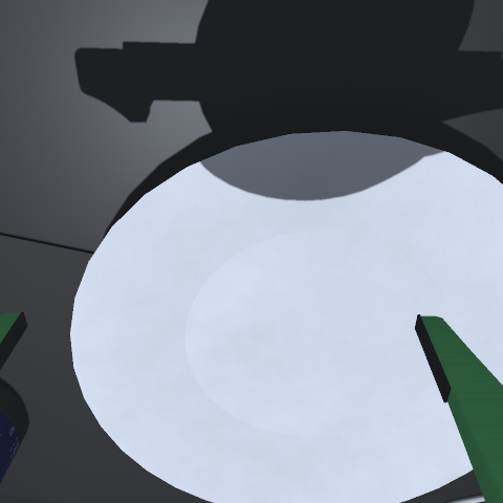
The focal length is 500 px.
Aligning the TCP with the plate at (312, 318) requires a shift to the right.
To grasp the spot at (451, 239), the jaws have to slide right.
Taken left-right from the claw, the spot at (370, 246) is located 2.5 inches right.
